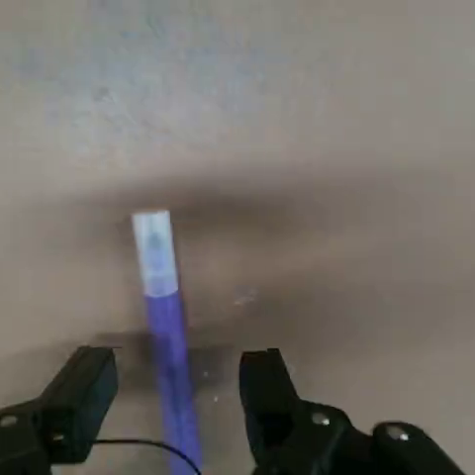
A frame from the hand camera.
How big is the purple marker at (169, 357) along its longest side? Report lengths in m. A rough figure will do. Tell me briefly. 0.12 m end to end.
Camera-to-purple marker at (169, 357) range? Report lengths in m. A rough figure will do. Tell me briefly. About 0.17 m from the camera.
